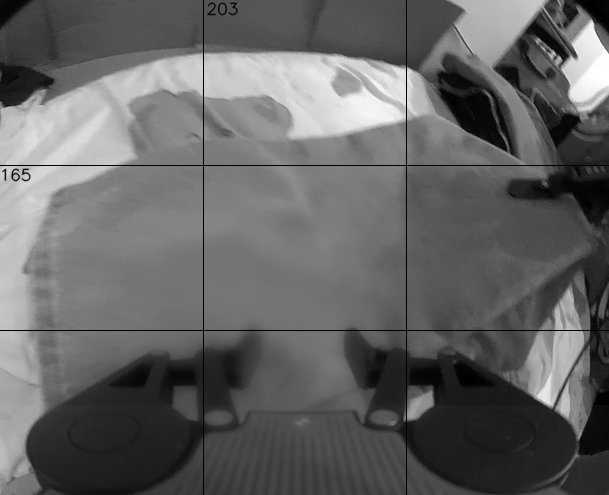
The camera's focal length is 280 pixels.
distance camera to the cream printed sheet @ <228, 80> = 30.5 cm
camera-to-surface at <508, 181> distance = 20.1 cm
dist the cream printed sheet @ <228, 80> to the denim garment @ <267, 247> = 26.3 cm
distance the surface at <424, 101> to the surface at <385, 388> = 48.5 cm
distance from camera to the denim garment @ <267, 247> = 21.5 cm
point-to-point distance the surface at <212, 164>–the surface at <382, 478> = 23.2 cm
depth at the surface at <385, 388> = 7.4 cm
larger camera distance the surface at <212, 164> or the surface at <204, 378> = the surface at <212, 164>
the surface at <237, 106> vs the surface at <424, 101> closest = the surface at <237, 106>
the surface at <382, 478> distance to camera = 3.9 cm
